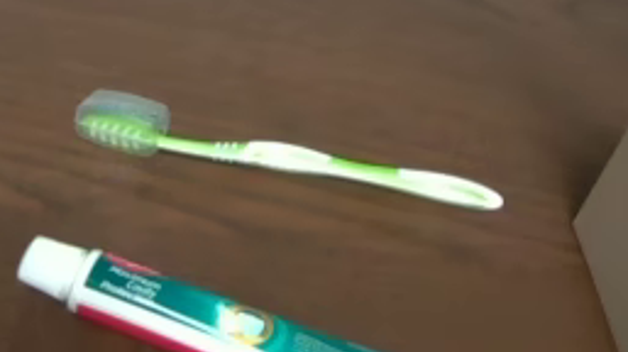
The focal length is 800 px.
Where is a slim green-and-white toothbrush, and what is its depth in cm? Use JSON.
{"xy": [279, 150], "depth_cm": 34.9}
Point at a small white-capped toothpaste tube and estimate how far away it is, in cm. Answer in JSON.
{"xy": [230, 333], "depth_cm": 25.8}
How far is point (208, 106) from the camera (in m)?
0.375
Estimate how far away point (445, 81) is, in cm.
43.9
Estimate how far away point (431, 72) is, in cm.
44.5
